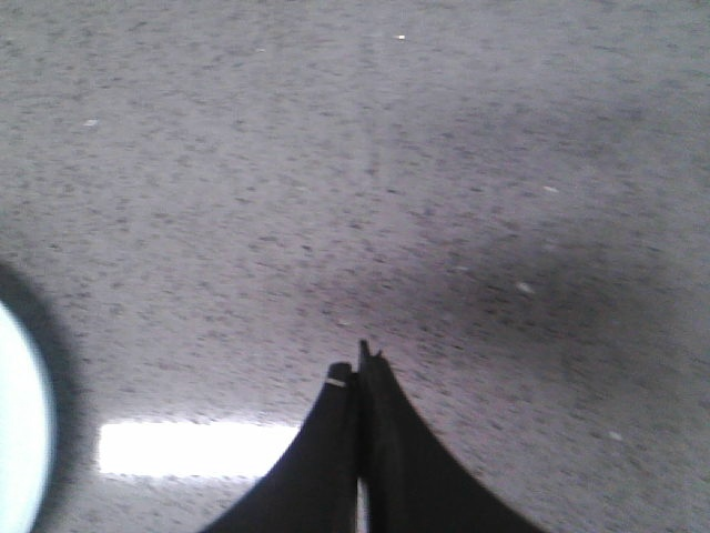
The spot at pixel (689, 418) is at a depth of 249 mm.
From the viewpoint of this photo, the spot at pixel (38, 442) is 250 mm away.
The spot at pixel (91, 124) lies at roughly 283 mm from the camera.
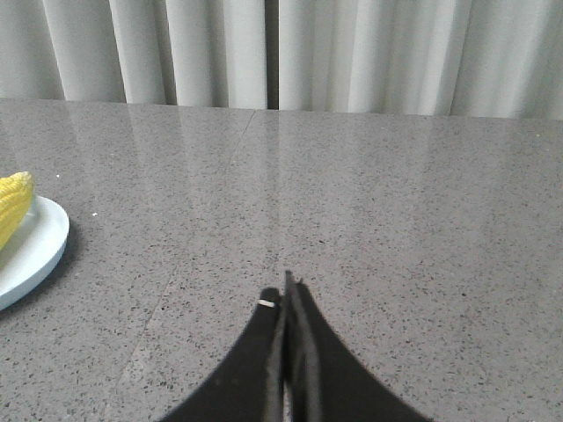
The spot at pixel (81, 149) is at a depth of 583 mm.
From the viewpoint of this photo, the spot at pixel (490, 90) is 685 mm away.
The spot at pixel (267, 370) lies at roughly 75 mm from the camera.
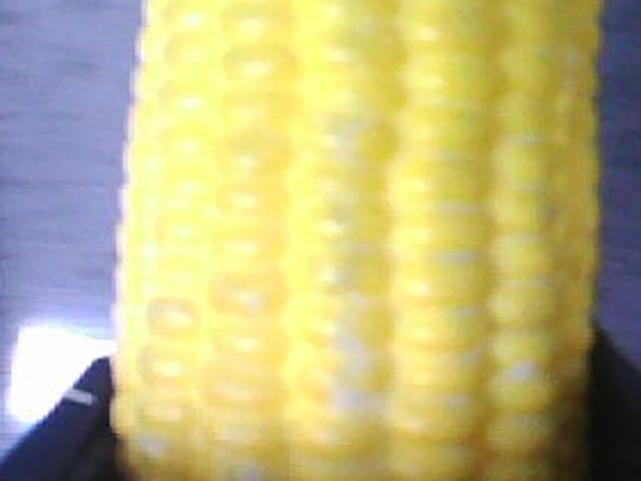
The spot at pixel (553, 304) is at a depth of 92 mm.
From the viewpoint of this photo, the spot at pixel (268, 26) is 88 mm away.
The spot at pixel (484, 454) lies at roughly 89 mm from the camera.
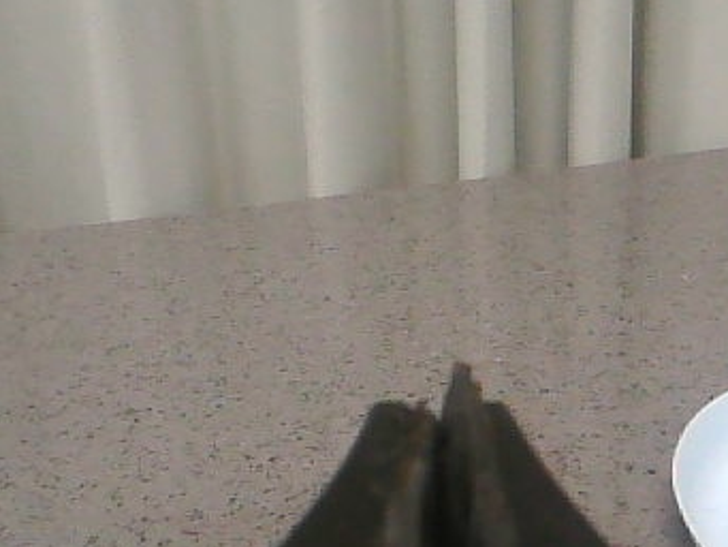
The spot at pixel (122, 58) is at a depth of 669 mm.
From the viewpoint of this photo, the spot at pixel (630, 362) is 490 mm away.
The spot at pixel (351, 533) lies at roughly 88 mm from the camera.
